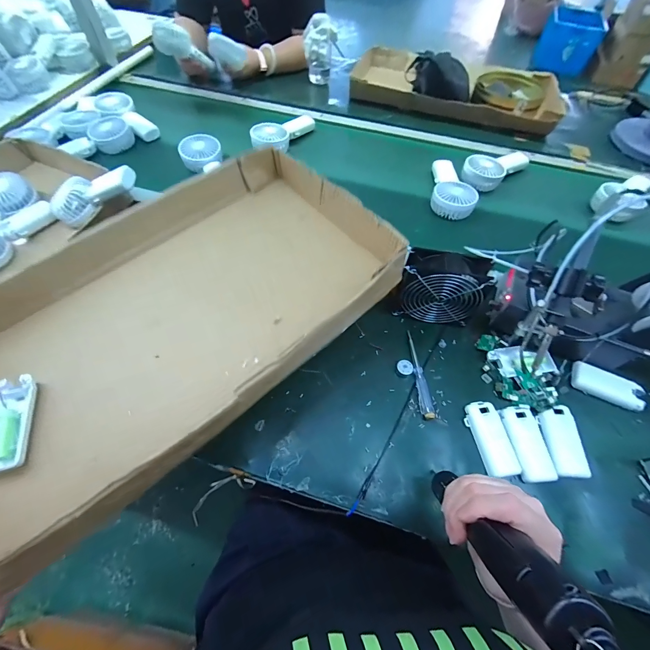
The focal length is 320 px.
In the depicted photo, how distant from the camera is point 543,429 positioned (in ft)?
1.423

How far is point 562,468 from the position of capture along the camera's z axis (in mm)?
409

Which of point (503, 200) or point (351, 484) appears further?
point (503, 200)

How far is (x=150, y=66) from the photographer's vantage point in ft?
3.037

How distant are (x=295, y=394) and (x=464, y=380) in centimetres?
25.3

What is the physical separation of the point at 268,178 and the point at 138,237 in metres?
0.210

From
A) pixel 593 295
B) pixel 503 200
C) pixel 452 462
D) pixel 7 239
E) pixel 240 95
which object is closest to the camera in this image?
pixel 593 295

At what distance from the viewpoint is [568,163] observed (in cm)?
76.8

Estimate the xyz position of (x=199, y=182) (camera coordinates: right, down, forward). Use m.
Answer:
(-0.182, -0.206, 0.457)

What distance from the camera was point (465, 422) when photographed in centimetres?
43.4

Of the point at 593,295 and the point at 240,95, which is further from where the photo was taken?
the point at 240,95

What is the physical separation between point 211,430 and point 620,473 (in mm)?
519

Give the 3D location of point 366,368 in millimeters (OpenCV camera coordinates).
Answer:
(63, 65, 480)

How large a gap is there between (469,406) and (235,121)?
95.9 centimetres

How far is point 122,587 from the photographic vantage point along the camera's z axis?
871mm

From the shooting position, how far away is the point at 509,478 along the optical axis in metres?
0.408

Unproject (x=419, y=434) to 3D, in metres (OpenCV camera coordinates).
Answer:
(0.129, 0.149, 0.431)

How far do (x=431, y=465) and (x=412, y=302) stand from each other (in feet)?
0.754

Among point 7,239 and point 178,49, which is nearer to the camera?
point 7,239

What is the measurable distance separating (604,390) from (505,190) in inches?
18.69

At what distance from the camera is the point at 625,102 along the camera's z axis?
0.893m

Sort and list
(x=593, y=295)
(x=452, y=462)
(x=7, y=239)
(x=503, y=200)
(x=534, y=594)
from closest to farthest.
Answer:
1. (x=534, y=594)
2. (x=593, y=295)
3. (x=452, y=462)
4. (x=7, y=239)
5. (x=503, y=200)

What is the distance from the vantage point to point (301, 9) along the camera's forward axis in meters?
0.893
